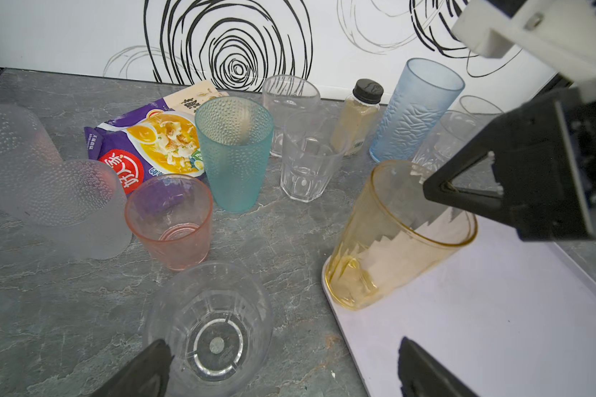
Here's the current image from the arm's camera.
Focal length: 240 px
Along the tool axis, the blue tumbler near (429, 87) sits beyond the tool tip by 28.5 cm.
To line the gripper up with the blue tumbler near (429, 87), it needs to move 19.2 cm right.
